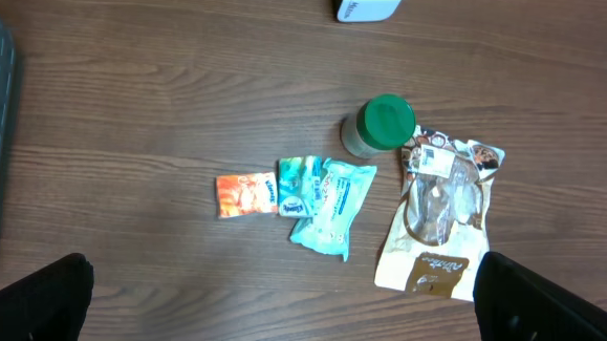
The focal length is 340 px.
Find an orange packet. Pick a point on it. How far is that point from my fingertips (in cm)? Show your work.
Where the fingertips would meet: at (269, 273), depth ≈ 9.5 cm
Orange packet: at (245, 194), depth ≈ 41.6 cm
Ahead = object depth - fingertip depth = 41.6 - 9.5 = 32.1 cm
Right of the fingertips ≈ -3.2 cm
Down from the fingertips ≈ 1.7 cm
Straight-line distance = sqrt(ahead^2 + right^2 + down^2) = sqrt(32.1^2 + (-3.2)^2 + 1.7^2) = 32.3 cm
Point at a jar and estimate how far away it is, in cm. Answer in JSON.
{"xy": [387, 121], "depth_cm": 40.3}
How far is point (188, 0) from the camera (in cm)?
48.4
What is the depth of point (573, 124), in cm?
54.3
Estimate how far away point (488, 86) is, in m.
0.53
